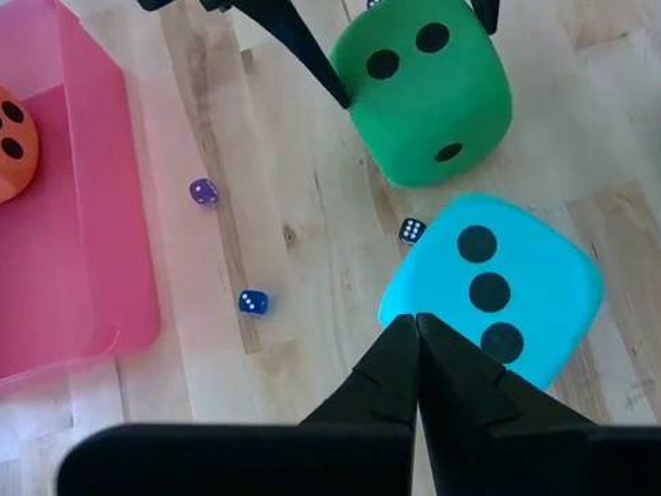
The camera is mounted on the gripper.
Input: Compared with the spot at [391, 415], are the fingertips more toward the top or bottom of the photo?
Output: top
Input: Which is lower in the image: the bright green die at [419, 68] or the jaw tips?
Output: the jaw tips
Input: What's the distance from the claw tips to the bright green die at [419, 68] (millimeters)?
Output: 153 mm
